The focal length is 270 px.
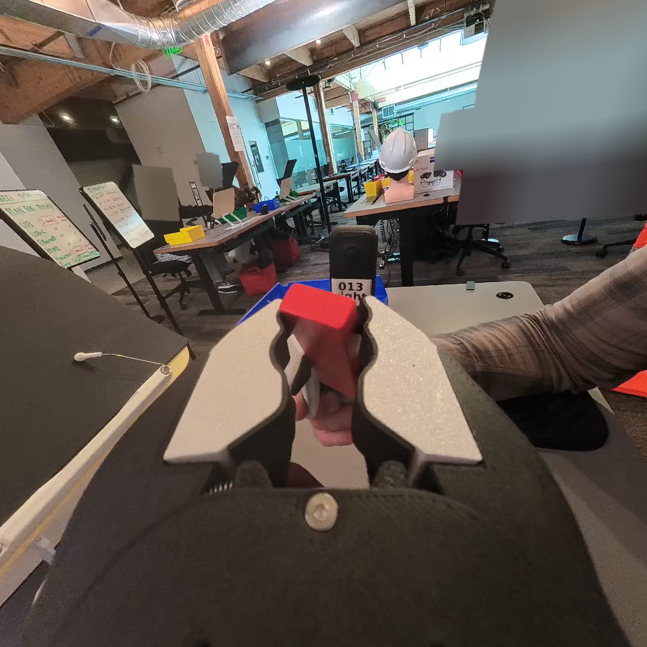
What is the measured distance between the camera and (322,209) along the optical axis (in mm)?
4953

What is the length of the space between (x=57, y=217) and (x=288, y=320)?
161.9 centimetres

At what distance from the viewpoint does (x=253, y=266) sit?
294.5 centimetres

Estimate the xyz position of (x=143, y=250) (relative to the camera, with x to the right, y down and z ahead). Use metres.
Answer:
(-1.811, -0.729, 2.725)

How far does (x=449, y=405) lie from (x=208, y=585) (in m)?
0.063

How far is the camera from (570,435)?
1.101 feet

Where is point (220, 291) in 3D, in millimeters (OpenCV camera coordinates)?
(-1206, -376, 3170)

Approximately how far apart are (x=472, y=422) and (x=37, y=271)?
52.5 centimetres

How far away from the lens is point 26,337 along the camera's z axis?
0.997ft

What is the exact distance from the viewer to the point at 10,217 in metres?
1.004

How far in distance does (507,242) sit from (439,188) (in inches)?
60.03

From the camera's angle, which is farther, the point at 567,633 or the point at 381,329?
the point at 381,329

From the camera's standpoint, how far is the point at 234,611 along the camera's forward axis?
0.039m

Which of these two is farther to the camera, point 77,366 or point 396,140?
point 396,140

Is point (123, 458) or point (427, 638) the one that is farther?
point (123, 458)

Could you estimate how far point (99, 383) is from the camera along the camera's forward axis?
0.309 m

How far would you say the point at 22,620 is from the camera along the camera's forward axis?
11.94 inches

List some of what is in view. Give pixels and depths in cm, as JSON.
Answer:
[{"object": "red block", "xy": [324, 336], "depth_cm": 11.5}, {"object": "desk", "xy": [455, 304], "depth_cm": 66.2}]
